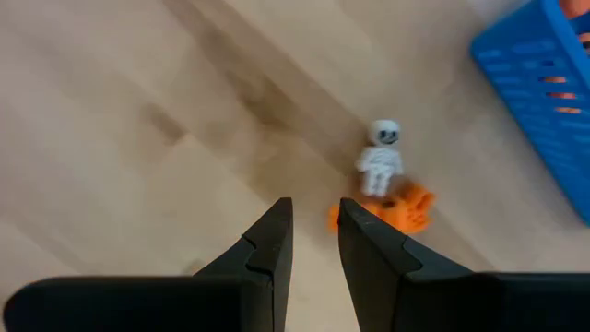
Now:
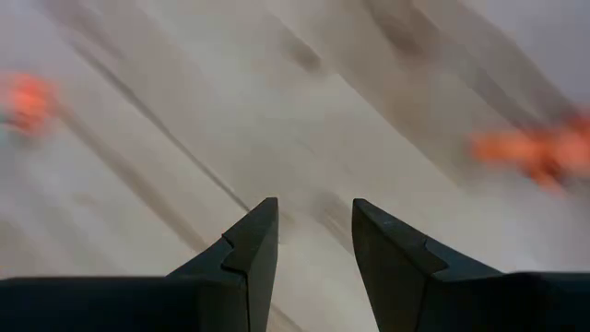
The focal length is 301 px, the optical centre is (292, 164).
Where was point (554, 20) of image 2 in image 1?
[389, 104]
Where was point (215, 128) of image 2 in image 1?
[62, 194]
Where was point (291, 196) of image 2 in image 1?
[156, 266]
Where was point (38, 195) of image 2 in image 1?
out of view
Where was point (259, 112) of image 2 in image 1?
[115, 178]
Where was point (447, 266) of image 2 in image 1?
on the gripper
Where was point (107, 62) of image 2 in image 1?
out of view
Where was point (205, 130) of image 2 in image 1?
[49, 196]
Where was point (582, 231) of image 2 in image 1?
hidden
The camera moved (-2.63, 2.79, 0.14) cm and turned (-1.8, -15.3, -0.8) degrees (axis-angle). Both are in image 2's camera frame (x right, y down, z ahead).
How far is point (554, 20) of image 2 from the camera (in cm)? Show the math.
Match in image 1: (389, 104)
Lens distortion: small
Without the rotation = (389, 104) rotated by (1.8, 15.3, 0.8) degrees = (491, 87)
Shift in y = 87 − 20 = 67 px
Pixels from centre = 87 − 164 = -77 px
Depth = (focal length × move down − pixels from centre × move ahead) / shift = (301 × 2.79 − (-77) × 0.14) / 67 = (839.79 − (-10.78)) / 67 = 850.57 / 67 = 12.7 cm
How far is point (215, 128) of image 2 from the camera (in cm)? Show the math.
Match in image 1: (62, 194)
Lens distortion: small
Without the rotation = (62, 194) rotated by (1.8, 15.3, 0.8) degrees = (170, 179)
Shift in y = 179 − 128 = 51 px
Pixels from centre = 179 − 164 = 15 px
Depth = (focal length × move down − pixels from centre × move ahead) / shift = (301 × 2.79 − 15 × 0.14) / 51 = (839.79 − 2.1) / 51 = 837.69 / 51 = 16.4 cm
